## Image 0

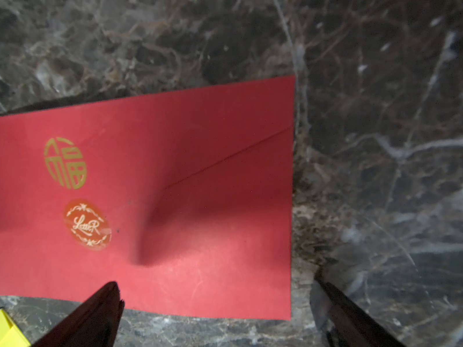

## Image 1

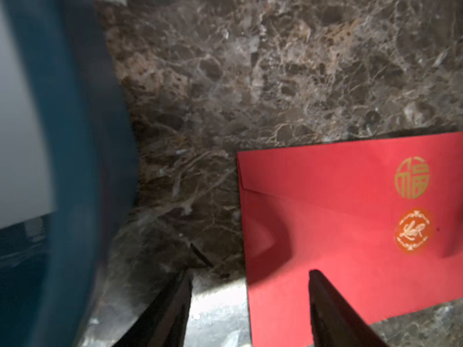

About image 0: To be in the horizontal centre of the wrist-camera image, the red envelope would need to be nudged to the right.
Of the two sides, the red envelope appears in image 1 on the right.
